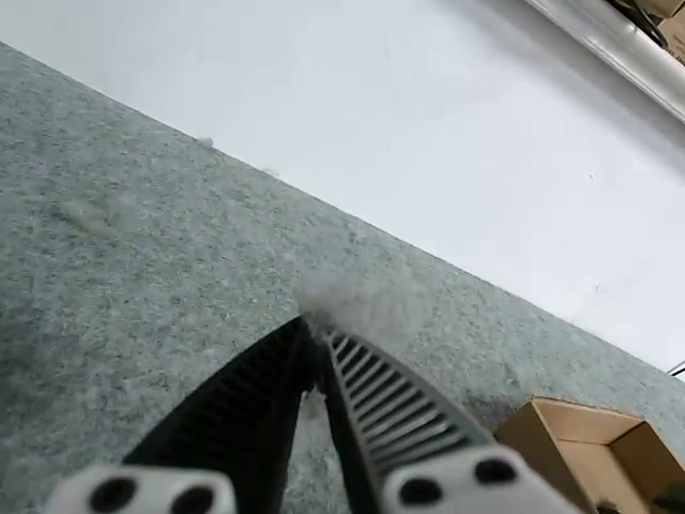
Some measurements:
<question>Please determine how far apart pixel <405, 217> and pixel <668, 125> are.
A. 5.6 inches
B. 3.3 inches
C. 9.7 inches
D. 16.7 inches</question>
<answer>C.</answer>
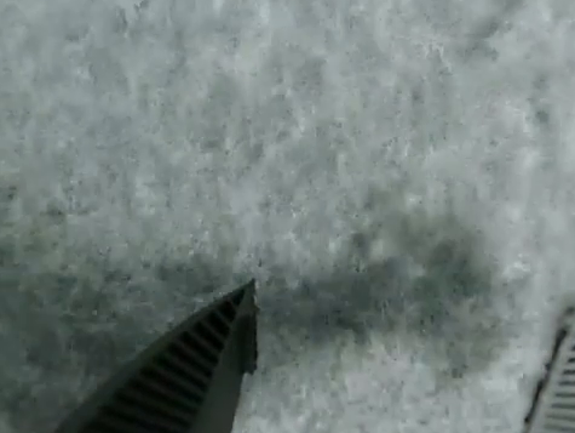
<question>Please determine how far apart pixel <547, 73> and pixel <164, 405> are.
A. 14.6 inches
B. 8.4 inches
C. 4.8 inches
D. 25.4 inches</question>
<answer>C.</answer>
